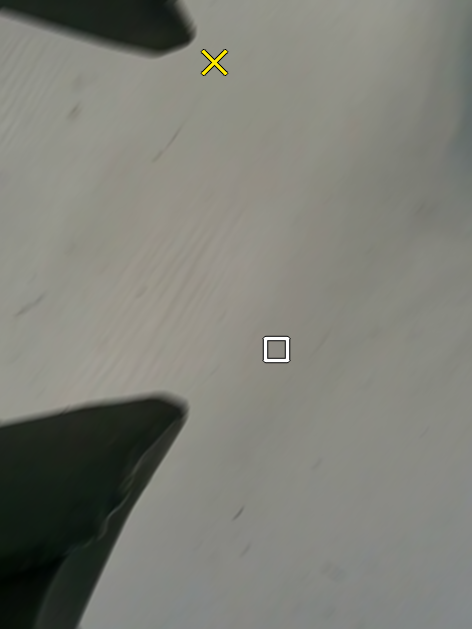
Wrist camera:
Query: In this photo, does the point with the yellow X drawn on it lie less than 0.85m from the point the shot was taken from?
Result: Yep
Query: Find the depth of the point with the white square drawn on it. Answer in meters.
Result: Approximately 0.369m
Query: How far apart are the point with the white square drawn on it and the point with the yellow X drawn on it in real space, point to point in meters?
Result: Approximately 0.161m
